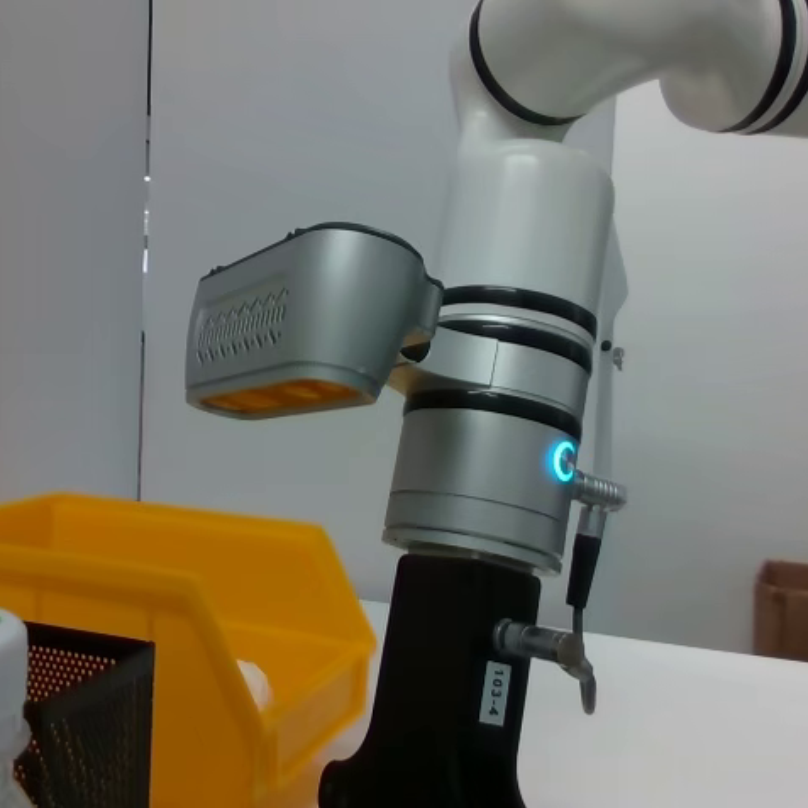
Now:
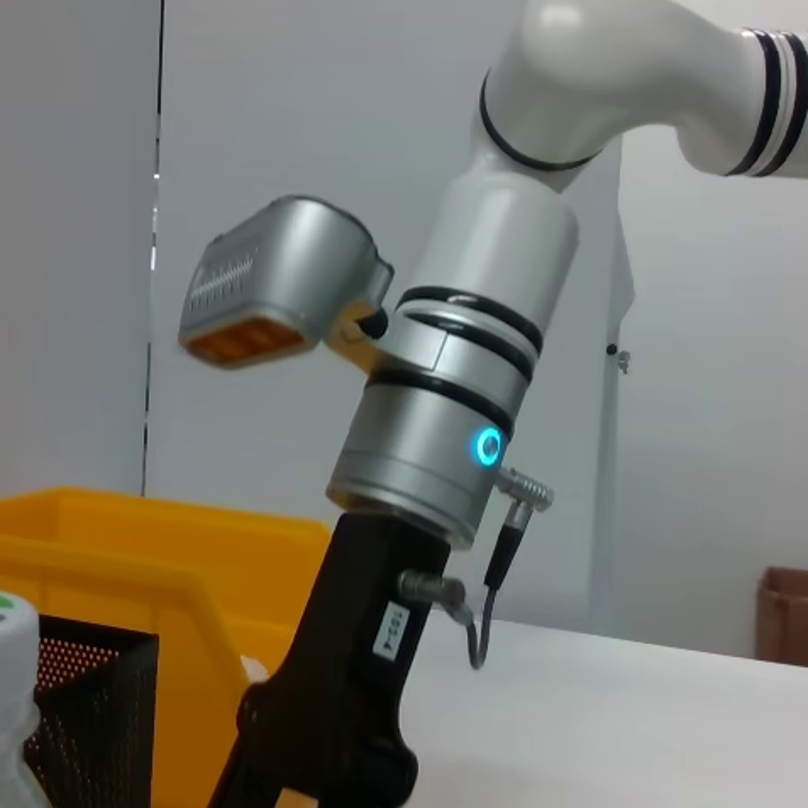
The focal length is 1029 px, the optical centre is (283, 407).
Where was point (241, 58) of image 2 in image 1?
[231, 58]
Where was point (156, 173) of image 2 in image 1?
[146, 176]
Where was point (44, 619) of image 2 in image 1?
[37, 629]
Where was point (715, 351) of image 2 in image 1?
[710, 345]
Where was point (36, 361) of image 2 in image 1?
[28, 366]
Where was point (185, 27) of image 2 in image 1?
[174, 28]
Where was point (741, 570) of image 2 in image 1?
[739, 564]
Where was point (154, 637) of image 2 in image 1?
[150, 645]
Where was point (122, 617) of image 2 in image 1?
[118, 624]
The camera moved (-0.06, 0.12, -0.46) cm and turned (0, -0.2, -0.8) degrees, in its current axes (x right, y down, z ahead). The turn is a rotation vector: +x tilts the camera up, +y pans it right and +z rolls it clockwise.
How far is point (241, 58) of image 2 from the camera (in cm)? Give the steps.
Same point in image 1: (231, 58)
Lens distortion: small
With the camera's turn undone = (231, 58) rotated by (0, 0.2, 0.8) degrees = (239, 57)
Parallax in x = 239 - 241 = -2 px, too small to triangulate
Depth by eye ≈ 90.9 cm
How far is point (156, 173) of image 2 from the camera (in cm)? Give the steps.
Same point in image 1: (146, 176)
Lens distortion: small
With the camera's turn undone = (146, 176) rotated by (0, 0.2, 0.8) degrees = (153, 174)
Parallax in x = 153 - 156 = -3 px, too small to triangulate
Depth by eye ≈ 93.6 cm
